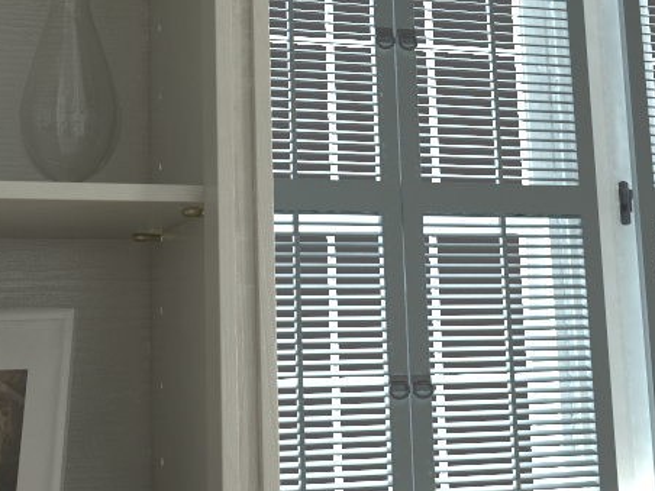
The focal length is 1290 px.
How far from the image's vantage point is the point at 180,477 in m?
1.35

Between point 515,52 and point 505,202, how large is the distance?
0.31 metres

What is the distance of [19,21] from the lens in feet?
4.83

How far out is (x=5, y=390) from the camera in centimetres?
124

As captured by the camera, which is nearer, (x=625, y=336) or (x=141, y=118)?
(x=141, y=118)

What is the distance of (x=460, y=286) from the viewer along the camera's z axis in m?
2.52

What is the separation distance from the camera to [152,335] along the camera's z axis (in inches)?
58.2

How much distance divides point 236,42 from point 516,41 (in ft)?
5.36

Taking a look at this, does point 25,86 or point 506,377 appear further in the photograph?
point 506,377

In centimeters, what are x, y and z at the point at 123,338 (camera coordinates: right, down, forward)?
(-23, 11, 148)

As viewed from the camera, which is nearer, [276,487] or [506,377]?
[276,487]

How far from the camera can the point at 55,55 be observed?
1.29m

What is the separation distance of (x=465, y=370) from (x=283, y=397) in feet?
1.22

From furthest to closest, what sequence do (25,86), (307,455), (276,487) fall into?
(307,455), (25,86), (276,487)

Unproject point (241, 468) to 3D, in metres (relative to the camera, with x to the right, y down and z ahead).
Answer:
(-0.07, 0.19, 1.13)

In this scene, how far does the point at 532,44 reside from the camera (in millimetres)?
2638

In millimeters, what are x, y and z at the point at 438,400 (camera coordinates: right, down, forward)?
(218, 304, 2594)

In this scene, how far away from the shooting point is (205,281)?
1.17 m

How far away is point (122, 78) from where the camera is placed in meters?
1.51

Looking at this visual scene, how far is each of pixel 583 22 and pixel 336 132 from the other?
2.00 feet

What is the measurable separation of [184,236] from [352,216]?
4.04 ft

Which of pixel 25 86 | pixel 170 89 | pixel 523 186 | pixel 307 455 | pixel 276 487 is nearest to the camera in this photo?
pixel 276 487

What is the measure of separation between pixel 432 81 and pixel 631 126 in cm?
43
